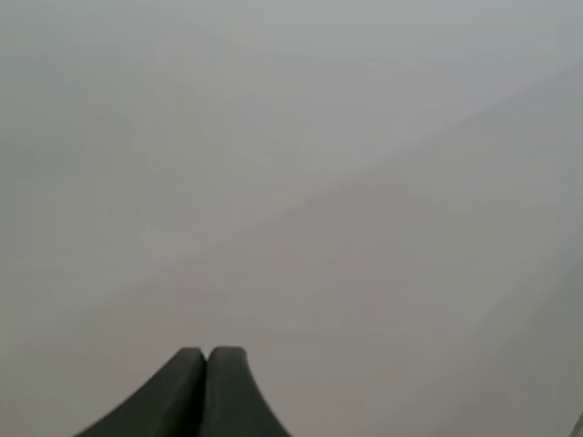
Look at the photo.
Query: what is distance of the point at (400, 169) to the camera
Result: around 42.1cm
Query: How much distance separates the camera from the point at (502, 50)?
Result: around 39.0cm
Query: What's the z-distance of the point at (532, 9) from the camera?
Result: around 37.9cm
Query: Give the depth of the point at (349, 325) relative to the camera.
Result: around 48.4cm
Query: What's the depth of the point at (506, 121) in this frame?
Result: around 41.5cm
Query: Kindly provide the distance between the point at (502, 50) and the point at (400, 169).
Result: around 10.5cm
